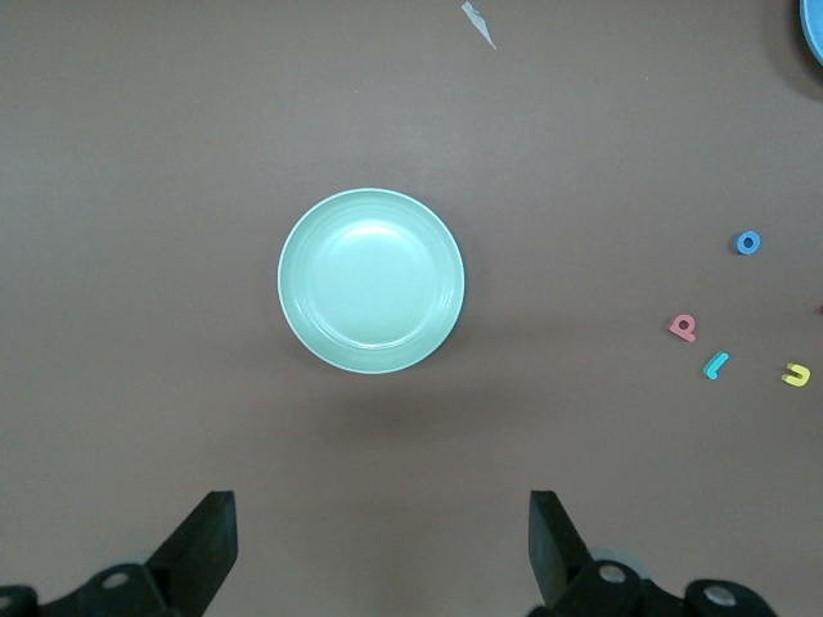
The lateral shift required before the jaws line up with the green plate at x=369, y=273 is 40mm to the left.
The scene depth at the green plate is 545mm.
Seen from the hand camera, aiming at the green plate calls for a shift up.
